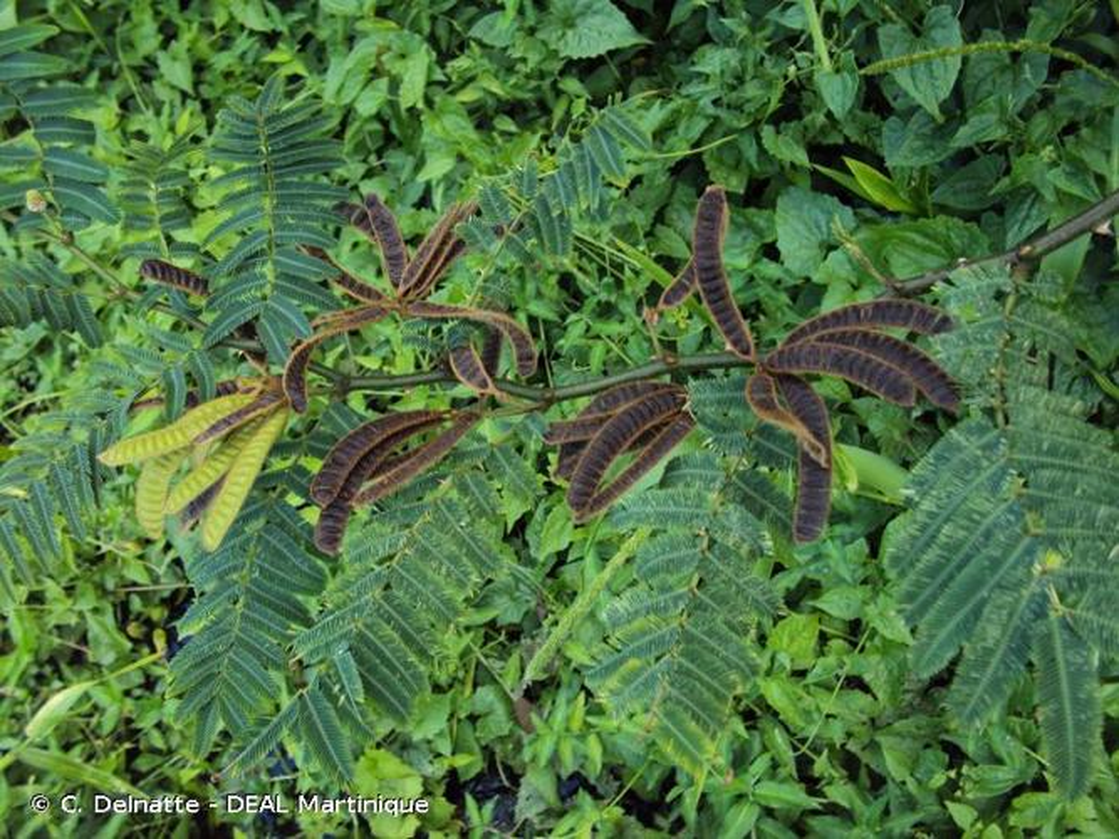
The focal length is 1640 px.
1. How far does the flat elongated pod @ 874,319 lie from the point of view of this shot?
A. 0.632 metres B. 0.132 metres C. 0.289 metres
A
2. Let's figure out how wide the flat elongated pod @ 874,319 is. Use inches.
0.4 inches
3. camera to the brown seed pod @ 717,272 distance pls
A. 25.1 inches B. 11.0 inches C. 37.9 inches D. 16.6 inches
A
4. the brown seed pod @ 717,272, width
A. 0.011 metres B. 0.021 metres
A
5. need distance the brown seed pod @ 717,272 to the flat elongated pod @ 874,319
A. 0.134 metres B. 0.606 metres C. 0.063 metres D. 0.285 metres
C
